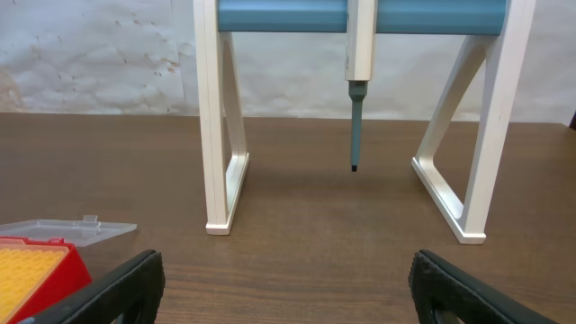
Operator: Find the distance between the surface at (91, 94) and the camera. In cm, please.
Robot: 61.6 cm
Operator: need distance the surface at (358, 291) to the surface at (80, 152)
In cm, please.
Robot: 48.8 cm
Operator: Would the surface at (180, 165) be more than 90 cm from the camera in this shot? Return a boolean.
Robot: false
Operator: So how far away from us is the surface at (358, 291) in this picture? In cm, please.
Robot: 27.6 cm
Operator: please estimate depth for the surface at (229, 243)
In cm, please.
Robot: 32.8 cm
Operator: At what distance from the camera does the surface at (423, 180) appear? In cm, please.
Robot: 42.0 cm
